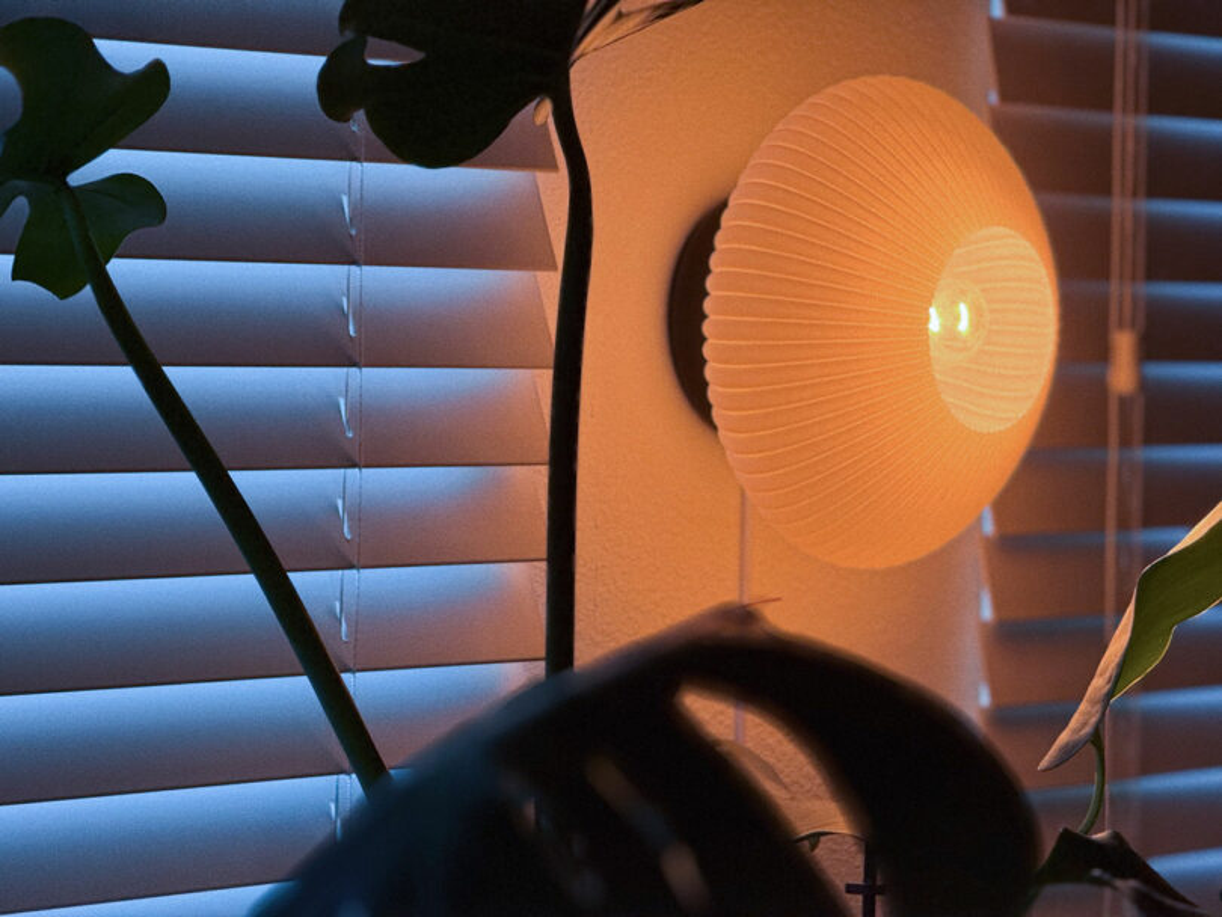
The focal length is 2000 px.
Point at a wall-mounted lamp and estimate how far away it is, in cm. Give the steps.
Pixel: (875, 322)
Edge pixels: (862, 566), (889, 77)
Apparent size = √((889 - 862)² + (566 - 77)²) = 490 px
True size ≈ 30.0 cm
Distance from the camera = focal length × true size / apparent size = 2000 × 30.0 / 490 = 122.4 cm
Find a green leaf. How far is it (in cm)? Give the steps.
Pixel: (101, 217)
Edge pixels: (12, 269), (154, 187)
Apparent size = √((154 - 12)² + (269 - 187)²) = 164 px
True size ≈ 8.7 cm
Distance from the camera = focal length × true size / apparent size = 2000 × 8.7 / 164 = 106.1 cm
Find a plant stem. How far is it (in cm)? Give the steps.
Pixel: (228, 506)
Edge pixels: (56, 189), (377, 782)
Apparent size = √((377 - 56)² + (782 - 189)²) = 674 px
True size ≈ 30.9 cm
Distance from the camera = focal length × true size / apparent size = 2000 × 30.9 / 674 = 91.7 cm
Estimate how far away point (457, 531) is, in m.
1.29
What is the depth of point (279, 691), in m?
1.28
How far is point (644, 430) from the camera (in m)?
1.40
